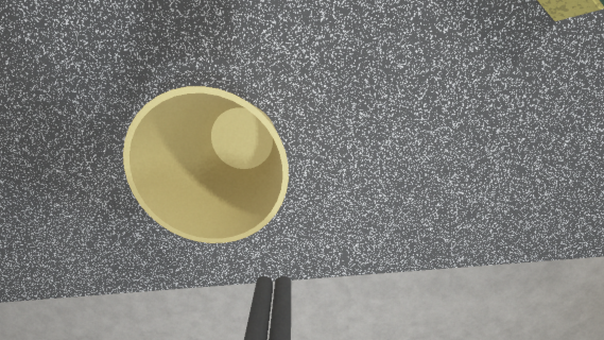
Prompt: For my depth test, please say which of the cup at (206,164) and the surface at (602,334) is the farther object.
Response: The surface at (602,334)

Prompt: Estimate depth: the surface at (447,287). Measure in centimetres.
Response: 119 centimetres

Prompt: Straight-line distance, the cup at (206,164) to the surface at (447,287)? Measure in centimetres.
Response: 137 centimetres

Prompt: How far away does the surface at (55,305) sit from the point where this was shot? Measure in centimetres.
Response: 117 centimetres

